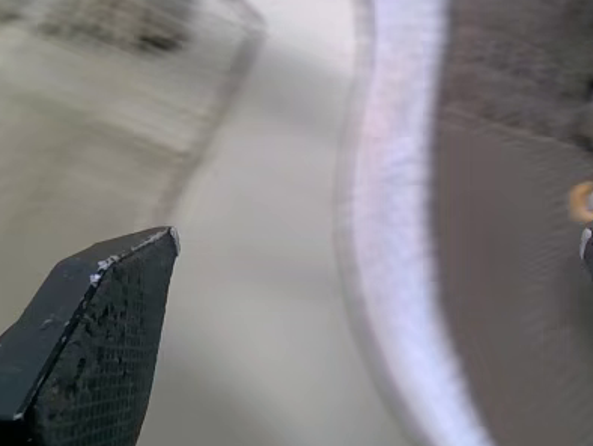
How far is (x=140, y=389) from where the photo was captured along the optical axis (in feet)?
0.277

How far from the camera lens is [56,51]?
39.3 centimetres

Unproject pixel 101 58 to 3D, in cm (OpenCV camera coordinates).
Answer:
(-13.0, -11.1, 40.3)

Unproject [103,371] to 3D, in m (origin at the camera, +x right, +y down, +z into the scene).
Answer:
(-0.023, 0.018, 0.072)

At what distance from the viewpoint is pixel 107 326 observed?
74 mm

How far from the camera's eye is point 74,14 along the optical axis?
1.253 feet

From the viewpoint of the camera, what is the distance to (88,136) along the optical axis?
363 mm

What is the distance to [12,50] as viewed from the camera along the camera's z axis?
38.1 centimetres

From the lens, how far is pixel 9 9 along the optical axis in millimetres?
374

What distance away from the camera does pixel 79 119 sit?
36.7 cm

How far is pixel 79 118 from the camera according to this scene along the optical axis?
368mm

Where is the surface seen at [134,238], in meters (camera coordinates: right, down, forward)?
(-0.023, 0.002, 0.088)
